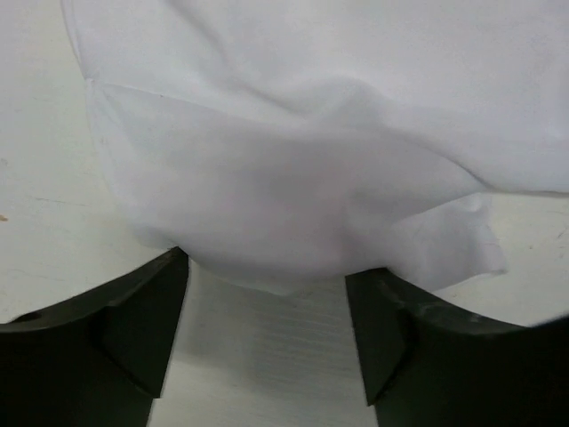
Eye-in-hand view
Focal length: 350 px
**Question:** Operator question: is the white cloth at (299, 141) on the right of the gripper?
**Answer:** Yes

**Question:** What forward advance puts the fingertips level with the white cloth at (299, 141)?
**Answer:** Only counting the approach direction, the white cloth at (299, 141) is forward of the fingertip plane by 2.9 centimeters.

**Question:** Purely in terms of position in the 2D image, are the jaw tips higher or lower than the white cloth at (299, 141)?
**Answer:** In the 2D image, the jaw tips appear lower than the white cloth at (299, 141).

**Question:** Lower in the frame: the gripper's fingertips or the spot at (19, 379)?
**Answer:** In the frame, the spot at (19, 379) appears lower than the gripper's fingertips.

